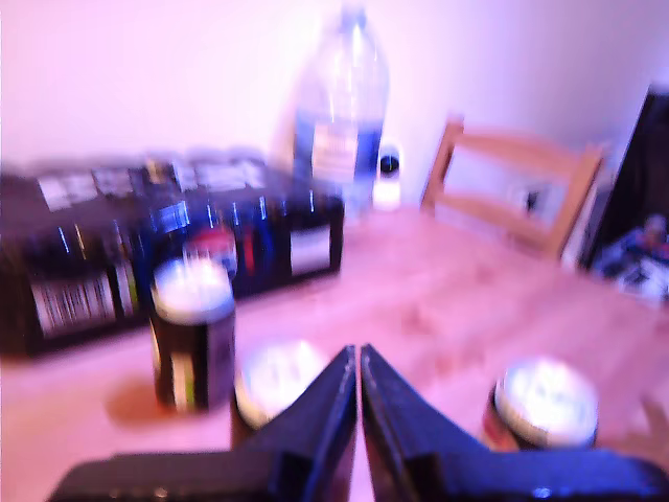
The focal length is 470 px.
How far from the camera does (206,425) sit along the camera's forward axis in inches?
15.45

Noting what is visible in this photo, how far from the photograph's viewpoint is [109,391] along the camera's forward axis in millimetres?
413

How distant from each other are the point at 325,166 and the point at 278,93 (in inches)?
5.84

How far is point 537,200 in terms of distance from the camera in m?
1.62

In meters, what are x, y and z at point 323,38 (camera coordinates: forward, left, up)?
(0.762, 0.029, 0.351)

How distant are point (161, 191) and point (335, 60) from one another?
1.205ft

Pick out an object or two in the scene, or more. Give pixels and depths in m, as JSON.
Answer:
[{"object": "wooden chair", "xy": [515, 185], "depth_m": 1.507}, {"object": "cans", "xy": [191, 331], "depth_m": 0.353}]

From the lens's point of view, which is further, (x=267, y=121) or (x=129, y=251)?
(x=267, y=121)

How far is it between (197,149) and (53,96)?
0.20m

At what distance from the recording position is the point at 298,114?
2.593ft

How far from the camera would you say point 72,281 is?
42.1 centimetres

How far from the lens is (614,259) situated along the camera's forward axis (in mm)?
1658

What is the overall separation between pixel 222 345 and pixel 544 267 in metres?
0.57

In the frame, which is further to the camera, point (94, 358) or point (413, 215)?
point (413, 215)

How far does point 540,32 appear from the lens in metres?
1.23

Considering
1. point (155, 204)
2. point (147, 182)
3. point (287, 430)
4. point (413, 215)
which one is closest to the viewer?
point (287, 430)

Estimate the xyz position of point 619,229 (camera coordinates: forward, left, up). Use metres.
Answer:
(1.964, -1.147, 0.112)

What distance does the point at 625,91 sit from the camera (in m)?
1.71
